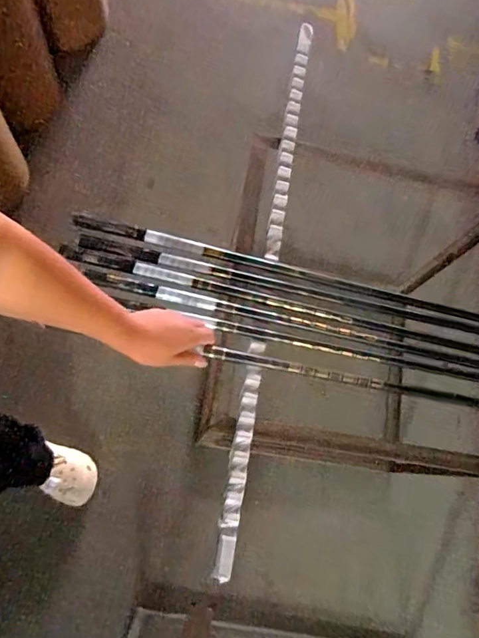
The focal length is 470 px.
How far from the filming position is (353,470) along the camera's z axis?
1.384m

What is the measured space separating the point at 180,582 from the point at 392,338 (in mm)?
783

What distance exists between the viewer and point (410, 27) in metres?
1.730

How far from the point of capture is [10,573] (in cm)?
102.4

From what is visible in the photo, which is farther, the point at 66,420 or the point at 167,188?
the point at 167,188

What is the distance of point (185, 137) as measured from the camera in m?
1.483

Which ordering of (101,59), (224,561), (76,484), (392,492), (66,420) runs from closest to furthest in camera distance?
(224,561) < (76,484) < (66,420) < (392,492) < (101,59)

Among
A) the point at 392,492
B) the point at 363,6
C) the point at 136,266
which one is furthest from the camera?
the point at 363,6

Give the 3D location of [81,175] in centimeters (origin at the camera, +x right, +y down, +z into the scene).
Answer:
(-48.2, -43.6, 147.5)

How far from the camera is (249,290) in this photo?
725 millimetres

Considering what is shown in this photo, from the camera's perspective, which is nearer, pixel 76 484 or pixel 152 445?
pixel 76 484

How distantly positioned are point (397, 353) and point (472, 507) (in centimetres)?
76.4

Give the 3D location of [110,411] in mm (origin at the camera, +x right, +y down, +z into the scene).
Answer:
(-332, 241, 1221)

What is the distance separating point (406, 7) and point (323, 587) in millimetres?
1963

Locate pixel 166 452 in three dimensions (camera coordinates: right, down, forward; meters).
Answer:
(-0.185, 0.343, 1.198)

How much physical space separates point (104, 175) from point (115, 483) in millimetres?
921

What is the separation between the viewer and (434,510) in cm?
126.3

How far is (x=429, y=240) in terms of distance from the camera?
52.29 inches

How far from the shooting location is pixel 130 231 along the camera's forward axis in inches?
28.80

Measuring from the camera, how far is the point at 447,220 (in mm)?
1344

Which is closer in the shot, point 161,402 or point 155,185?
point 161,402

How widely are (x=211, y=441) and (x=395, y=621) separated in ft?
2.113

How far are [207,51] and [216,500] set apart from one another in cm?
150.8
